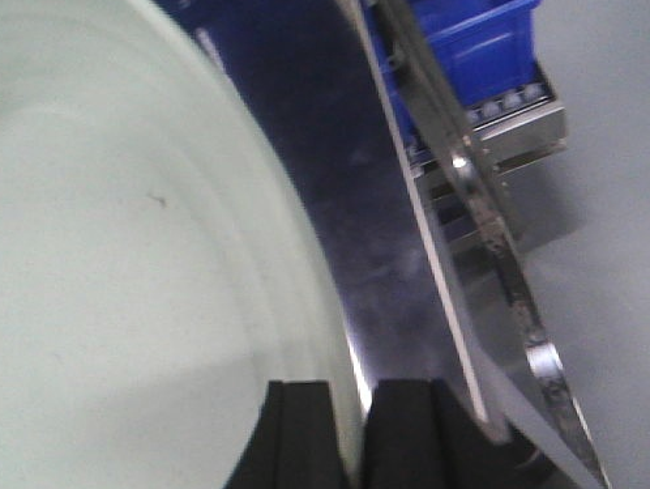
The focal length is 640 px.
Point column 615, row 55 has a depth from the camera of 131.2 cm.
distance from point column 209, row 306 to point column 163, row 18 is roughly 6.2 cm
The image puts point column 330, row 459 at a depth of 8.7 cm.
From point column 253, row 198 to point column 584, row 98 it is 133.3 cm.
